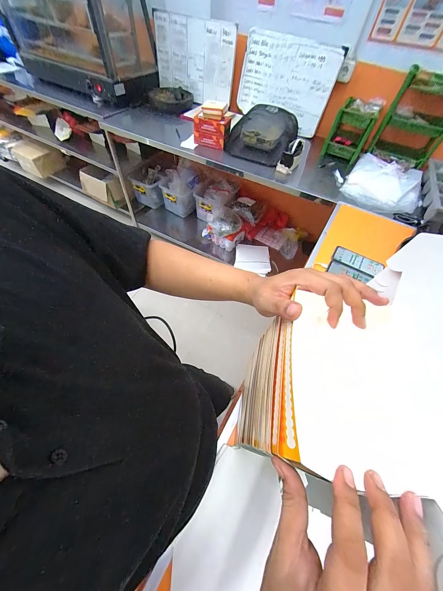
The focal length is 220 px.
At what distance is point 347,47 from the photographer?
3.673 ft

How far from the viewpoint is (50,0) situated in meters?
1.426

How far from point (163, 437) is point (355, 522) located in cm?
29.1

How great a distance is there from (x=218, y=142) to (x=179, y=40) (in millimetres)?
1116

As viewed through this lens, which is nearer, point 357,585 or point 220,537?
point 357,585

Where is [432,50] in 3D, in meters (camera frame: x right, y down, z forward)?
(0.986, -1.143, 1.030)

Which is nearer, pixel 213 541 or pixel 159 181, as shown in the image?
pixel 213 541

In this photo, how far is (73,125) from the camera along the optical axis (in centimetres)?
191.6

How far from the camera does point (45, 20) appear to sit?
150.5 cm

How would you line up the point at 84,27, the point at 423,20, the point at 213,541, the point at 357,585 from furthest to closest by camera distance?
1. the point at 84,27
2. the point at 423,20
3. the point at 213,541
4. the point at 357,585

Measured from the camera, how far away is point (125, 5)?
1634mm

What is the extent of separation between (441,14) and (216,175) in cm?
136.6

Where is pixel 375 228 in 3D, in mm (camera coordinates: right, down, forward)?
(724, -317, 1040)

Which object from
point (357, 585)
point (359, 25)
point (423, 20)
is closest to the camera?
point (357, 585)

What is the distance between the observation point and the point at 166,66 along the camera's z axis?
175.1 cm

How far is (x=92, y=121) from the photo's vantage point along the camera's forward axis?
1857 millimetres

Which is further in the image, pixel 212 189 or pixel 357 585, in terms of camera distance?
pixel 212 189

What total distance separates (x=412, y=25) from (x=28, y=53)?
246.2cm

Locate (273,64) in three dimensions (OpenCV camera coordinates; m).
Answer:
(0.325, -1.453, 1.390)

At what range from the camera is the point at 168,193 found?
194.6 centimetres

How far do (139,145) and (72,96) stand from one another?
0.538 m

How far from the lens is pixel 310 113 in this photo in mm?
1367

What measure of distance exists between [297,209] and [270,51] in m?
1.010
